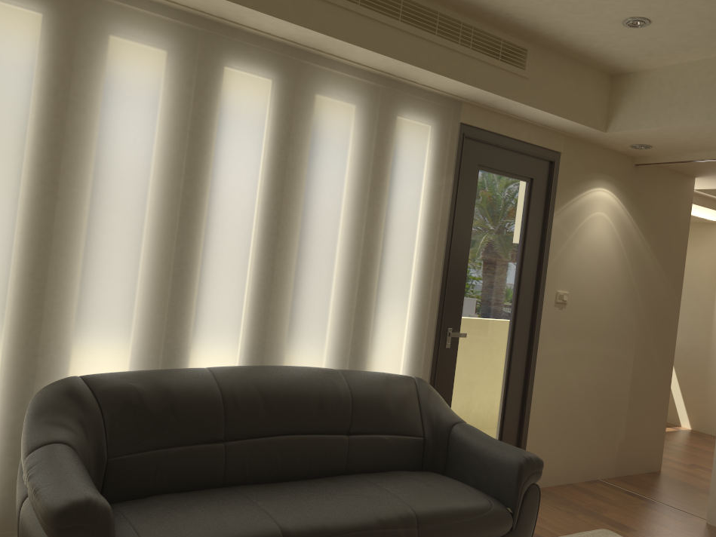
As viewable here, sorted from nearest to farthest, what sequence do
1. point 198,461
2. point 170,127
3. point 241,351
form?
point 198,461
point 170,127
point 241,351

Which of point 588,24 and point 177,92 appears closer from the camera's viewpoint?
point 177,92

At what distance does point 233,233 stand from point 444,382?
5.86ft

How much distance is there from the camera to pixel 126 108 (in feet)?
10.1

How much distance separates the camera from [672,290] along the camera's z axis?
18.9ft

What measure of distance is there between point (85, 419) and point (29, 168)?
110 cm

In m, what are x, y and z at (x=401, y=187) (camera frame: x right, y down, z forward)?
(0.26, -0.49, 4.01)

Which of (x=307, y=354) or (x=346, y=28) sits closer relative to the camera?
(x=346, y=28)

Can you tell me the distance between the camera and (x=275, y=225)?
356 cm

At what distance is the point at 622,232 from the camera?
5305mm

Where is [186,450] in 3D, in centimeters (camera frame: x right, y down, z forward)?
(-74, 79, 291)

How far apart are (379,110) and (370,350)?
1.41 m

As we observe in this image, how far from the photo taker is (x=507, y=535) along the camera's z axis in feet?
10.6

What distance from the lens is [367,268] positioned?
3916 mm

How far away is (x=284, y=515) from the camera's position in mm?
2653

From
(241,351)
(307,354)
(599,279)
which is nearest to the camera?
(241,351)

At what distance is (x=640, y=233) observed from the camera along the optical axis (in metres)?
5.45

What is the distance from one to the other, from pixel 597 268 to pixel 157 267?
342 cm

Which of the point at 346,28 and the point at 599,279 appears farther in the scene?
the point at 599,279

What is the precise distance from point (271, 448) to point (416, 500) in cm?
71

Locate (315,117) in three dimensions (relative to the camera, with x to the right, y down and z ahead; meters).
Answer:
(-0.23, -0.83, 3.65)

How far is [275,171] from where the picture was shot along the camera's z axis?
3536 mm

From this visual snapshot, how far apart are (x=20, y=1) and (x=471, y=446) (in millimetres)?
2976
